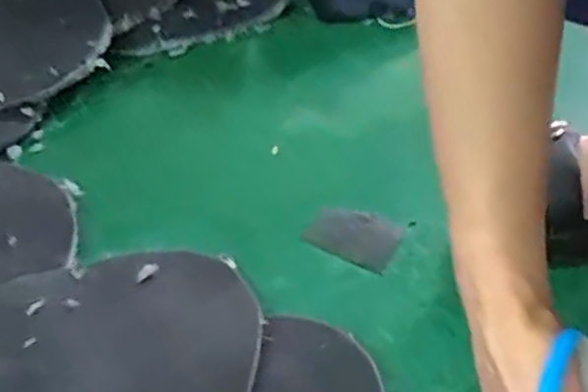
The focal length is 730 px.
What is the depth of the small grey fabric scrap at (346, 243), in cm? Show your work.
Opposite edges: (315, 218), (395, 253)
True span: about 6.8 cm
Span in the image = sqrt((395 - 315)^2 + (253 - 218)^2) = 87 px
Depth = focal length * true span / span in the image = 730 * 6.8 / 87 = 57.1 cm
